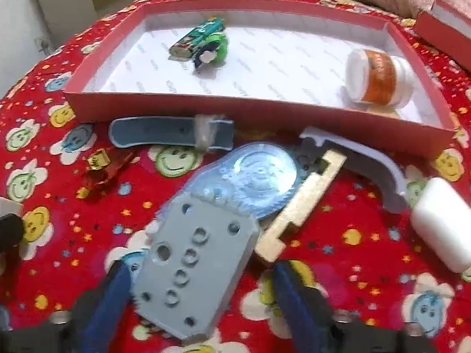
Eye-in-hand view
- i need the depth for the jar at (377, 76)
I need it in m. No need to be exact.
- 0.13 m
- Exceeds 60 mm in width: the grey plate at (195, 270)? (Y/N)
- N
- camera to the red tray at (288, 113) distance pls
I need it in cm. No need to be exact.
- 14 cm
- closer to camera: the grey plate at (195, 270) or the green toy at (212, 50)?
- the grey plate
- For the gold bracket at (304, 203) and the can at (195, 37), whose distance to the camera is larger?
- the can
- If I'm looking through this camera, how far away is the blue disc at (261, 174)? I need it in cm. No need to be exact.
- 13 cm
